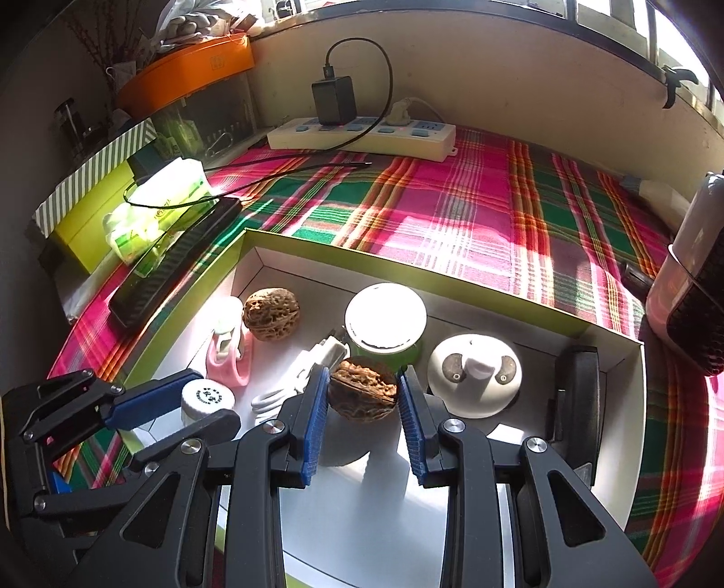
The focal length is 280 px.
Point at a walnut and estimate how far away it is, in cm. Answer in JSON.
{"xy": [270, 309], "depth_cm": 13.5}
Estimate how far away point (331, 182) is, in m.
0.257
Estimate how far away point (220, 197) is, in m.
0.252
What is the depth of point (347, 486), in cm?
10.4
